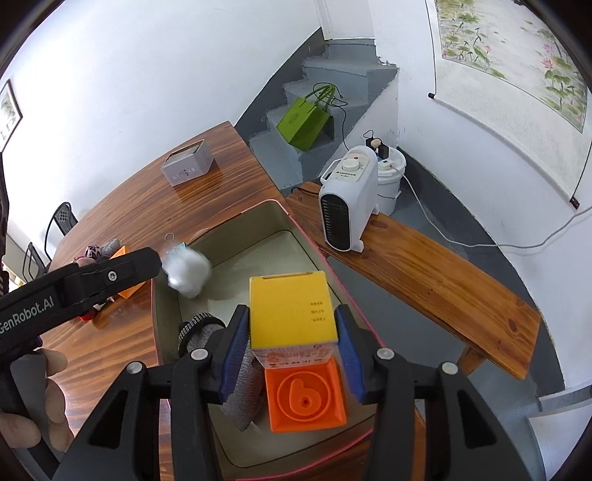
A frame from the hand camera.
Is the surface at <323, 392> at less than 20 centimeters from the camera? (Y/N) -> Y
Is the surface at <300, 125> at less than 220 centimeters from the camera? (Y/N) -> Y
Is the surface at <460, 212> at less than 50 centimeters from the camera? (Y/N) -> N
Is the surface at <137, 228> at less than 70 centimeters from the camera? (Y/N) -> Y
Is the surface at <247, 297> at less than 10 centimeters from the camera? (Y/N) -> N
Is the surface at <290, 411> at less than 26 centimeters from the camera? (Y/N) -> Y
